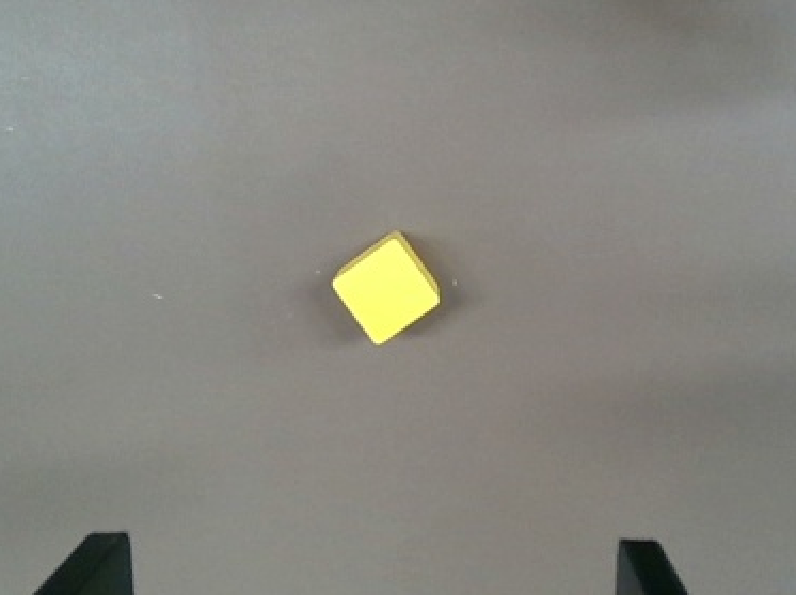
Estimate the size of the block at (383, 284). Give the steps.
True size ≈ 5.6 cm
Opposite edges: (361, 252), (413, 325)
Apparent size = √((413 − 361)² + (325 − 252)²) = 90 px
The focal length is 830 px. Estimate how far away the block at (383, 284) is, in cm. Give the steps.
Depth = focal length × true size ÷ apparent size = 830 × 5.6 ÷ 90 = 51.6 cm
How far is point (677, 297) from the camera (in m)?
0.559
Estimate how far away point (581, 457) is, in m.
0.576
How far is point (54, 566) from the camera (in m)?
0.583
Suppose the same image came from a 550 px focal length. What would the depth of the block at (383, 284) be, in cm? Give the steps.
Depth = focal length × true size ÷ apparent size = 550 × 5.6 ÷ 90 = 34.2 cm
